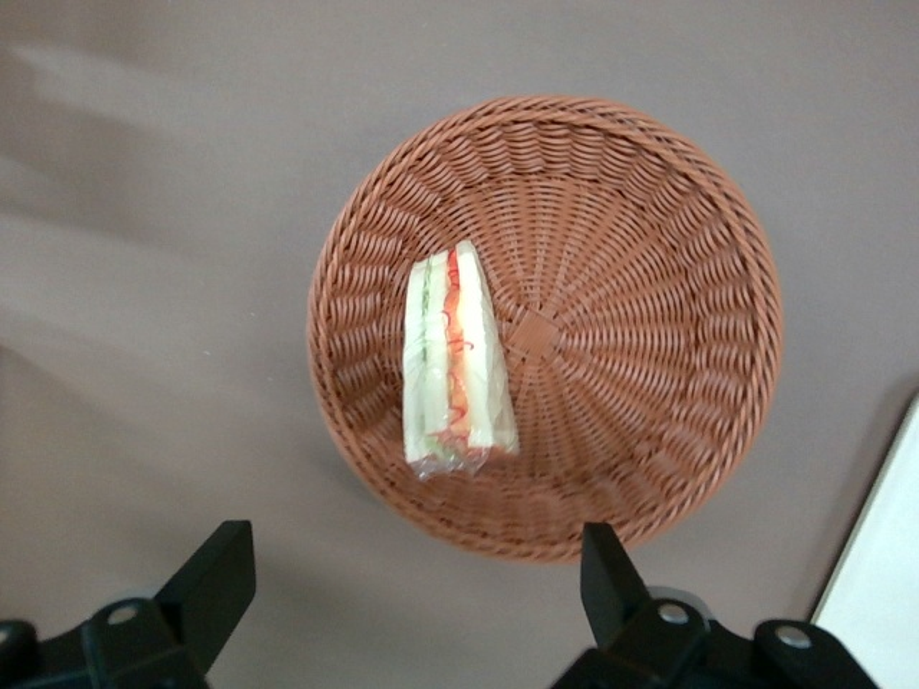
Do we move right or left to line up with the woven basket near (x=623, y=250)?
I'm going with right.
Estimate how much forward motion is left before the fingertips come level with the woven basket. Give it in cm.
Approx. 22.5cm.
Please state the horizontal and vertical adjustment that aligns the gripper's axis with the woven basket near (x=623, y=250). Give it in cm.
Go 12.1cm right and 8.4cm up.
